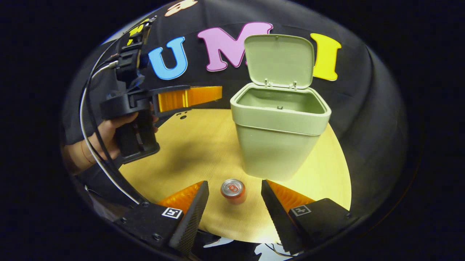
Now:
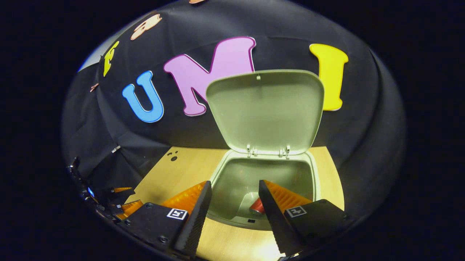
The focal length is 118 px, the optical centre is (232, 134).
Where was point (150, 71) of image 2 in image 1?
[183, 37]
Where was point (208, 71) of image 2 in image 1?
[235, 39]
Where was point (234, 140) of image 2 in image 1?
[255, 76]
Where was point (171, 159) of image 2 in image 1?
[180, 118]
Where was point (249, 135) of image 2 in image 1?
[266, 73]
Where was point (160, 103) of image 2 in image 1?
[185, 61]
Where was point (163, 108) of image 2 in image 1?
[187, 65]
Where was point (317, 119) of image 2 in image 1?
[309, 63]
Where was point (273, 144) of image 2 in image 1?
[284, 80]
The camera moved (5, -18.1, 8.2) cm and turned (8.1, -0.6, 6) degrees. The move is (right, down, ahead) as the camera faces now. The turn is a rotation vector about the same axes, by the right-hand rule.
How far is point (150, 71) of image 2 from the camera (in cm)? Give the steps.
Match in image 1: (183, 37)
Lens distortion: too large to triangulate
Depth: about 34.9 cm
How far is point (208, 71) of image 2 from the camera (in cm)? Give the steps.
Match in image 1: (235, 39)
Lens distortion: too large to triangulate
Depth: about 33.4 cm
